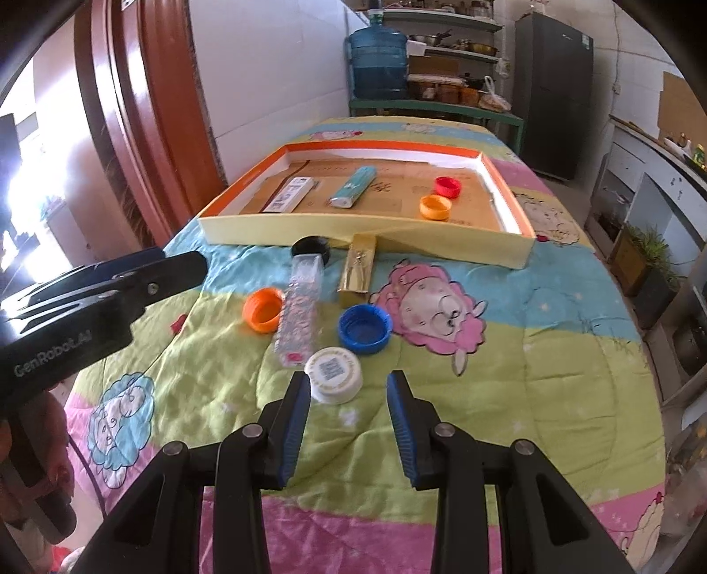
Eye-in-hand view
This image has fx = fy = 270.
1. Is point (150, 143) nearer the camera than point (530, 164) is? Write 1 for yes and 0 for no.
1
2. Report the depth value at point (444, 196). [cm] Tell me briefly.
The camera is 26.5 cm from point (444, 196).
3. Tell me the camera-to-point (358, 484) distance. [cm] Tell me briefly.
Roughly 11.0 cm from the viewpoint.
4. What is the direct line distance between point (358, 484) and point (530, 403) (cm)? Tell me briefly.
My estimate is 10.5 cm.
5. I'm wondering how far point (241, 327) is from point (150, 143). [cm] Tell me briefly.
approx 32.0 cm
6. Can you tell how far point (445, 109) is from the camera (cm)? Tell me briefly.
The camera is 91.0 cm from point (445, 109).
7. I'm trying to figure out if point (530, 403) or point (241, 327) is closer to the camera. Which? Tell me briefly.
Point (530, 403), by the look of it.
